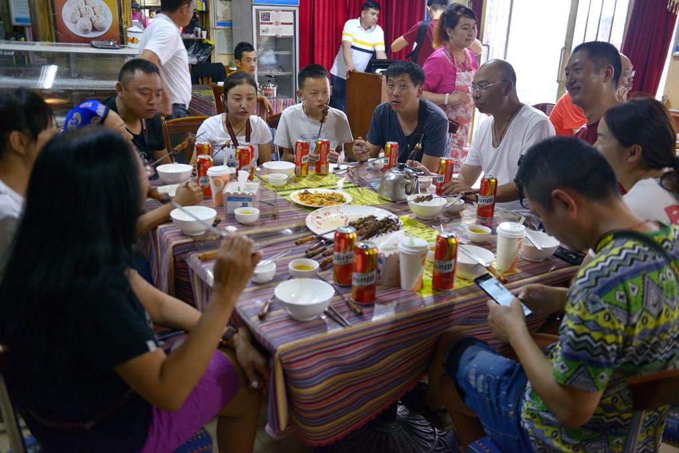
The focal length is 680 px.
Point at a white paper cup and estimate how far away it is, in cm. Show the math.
Location: (412, 262)
Endpoints: (410, 290), (414, 237)
Apparent size = sqrt((414 - 410)**2 + (290 - 237)**2) = 53 px
Physical size ~ 13.9 cm
Depth = focal length * physical size / apparent size = 680 * 13.9 / 53 = 178.3 cm
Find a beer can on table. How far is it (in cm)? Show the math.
Location: (365, 272)
Endpoints: (363, 303), (366, 241)
Apparent size = sqrt((366 - 363)**2 + (303 - 241)**2) = 62 px
Physical size ~ 15.8 cm
Depth = focal length * physical size / apparent size = 680 * 15.8 / 62 = 173.3 cm
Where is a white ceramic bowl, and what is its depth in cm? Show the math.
Location: (304, 298)
Endpoints: (276, 296), (331, 298)
Apparent size = sqrt((331 - 276)**2 + (298 - 296)**2) = 55 px
Physical size ~ 14.2 cm
Depth = focal length * physical size / apparent size = 680 * 14.2 / 55 = 175.6 cm
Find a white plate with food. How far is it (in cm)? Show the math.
Location: (353, 216)
Endpoints: (306, 220), (400, 219)
Apparent size = sqrt((400 - 306)**2 + (220 - 219)**2) = 94 px
Physical size ~ 31.3 cm
Depth = focal length * physical size / apparent size = 680 * 31.3 / 94 = 226.4 cm
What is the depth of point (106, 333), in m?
1.387
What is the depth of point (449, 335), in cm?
183.0
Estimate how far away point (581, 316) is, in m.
1.416
